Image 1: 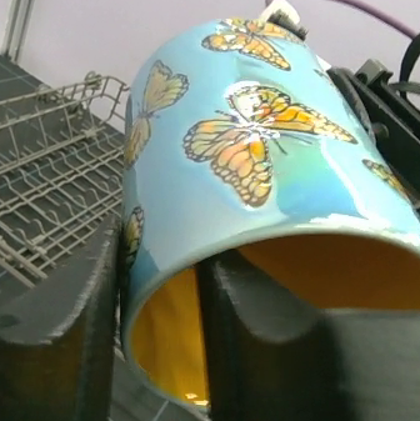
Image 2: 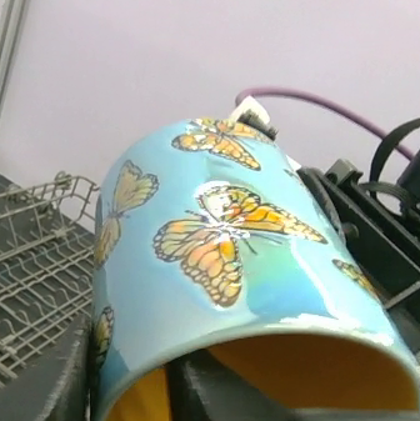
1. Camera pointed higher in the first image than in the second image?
No
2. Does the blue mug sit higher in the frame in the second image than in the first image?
No
